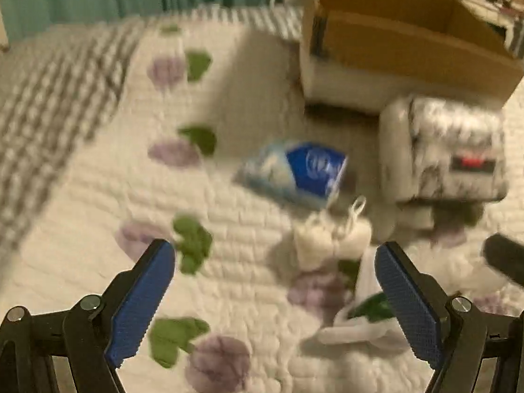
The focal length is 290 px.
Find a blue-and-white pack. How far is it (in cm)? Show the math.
Location: (297, 171)
Edge pixels: (249, 159), (339, 182)
Span in the image = √((339 − 249)² + (182 − 159)²) = 93 px
Real span ≈ 7.4 cm
Depth = focal length × real span ÷ span in the image = 290 × 7.4 ÷ 93 = 23.1 cm
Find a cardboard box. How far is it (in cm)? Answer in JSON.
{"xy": [377, 40], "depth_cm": 19.3}
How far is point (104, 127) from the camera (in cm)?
25.9
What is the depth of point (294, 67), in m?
0.314
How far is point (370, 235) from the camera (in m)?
0.199
